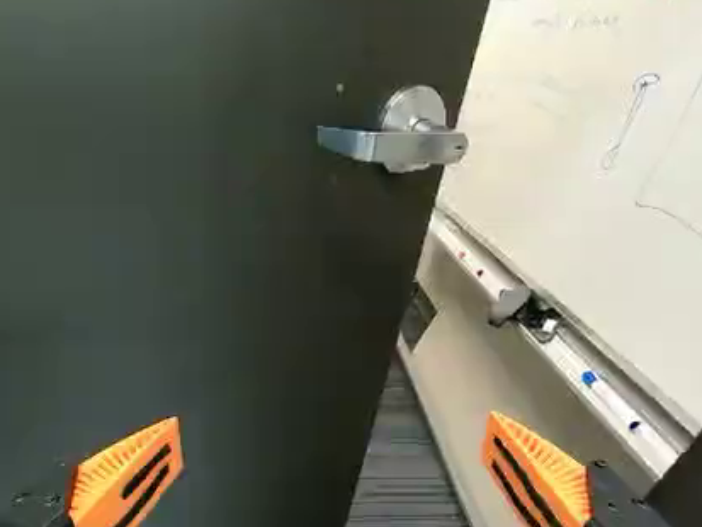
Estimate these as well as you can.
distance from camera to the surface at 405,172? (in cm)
48.2 cm.
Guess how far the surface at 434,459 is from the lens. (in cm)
129.1 cm.
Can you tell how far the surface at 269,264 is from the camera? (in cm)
43.4 cm.
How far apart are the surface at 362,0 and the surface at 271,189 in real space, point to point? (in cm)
17.4 cm.
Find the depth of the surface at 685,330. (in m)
0.586 m.
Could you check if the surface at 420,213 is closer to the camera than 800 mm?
Yes.
